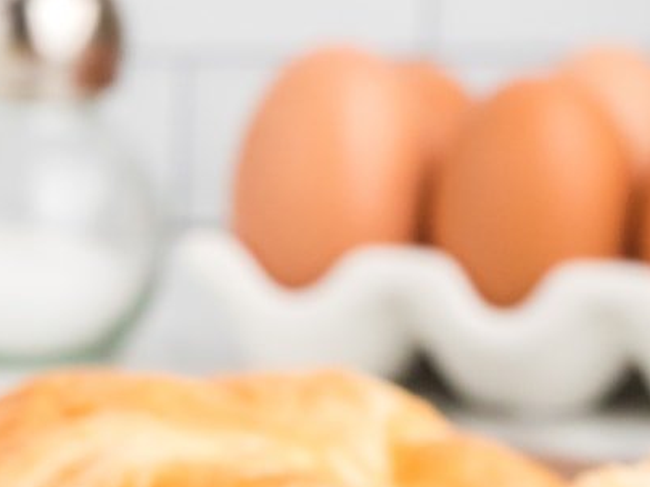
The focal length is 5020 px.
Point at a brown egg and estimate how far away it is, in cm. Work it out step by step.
Pixel: (530, 187)
Endpoints: (475, 282), (588, 94)
Size in the image = sqrt((588 - 475)**2 + (282 - 94)**2) = 219 px
Actual size ~ 4.3 cm
Depth = focal length * actual size / size in the image = 5020 * 4.3 / 219 = 98.6 cm
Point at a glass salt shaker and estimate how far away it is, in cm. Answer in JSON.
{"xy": [23, 184], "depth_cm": 104.5}
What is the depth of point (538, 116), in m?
0.985
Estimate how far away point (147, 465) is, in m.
0.717
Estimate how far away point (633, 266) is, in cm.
98.9
